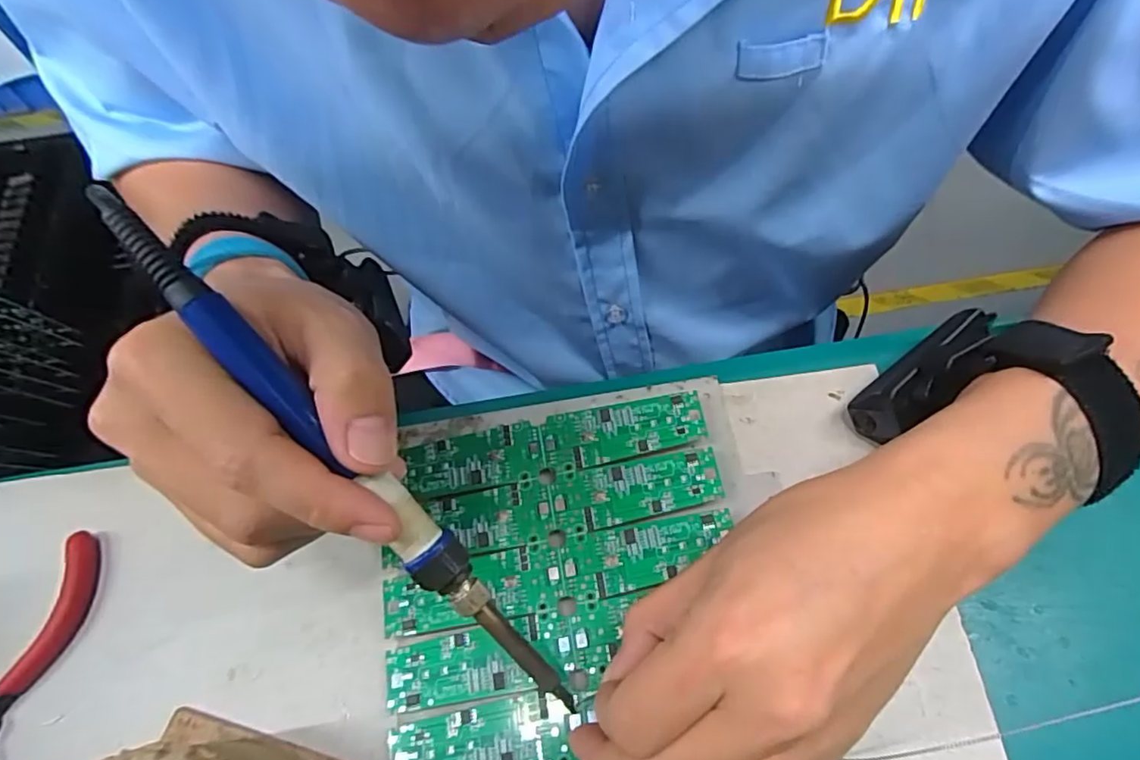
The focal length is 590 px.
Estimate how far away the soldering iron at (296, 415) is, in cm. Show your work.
Edge pixels: (88, 190), (573, 709)
True size parallel to the image plane ~ 23.2 cm
Size in the image = sqrt((573 - 88)**2 + (709 - 190)**2) = 710 px
Depth = focal length * true size / size in the image = 590 * 23.2 / 710 = 19.3 cm
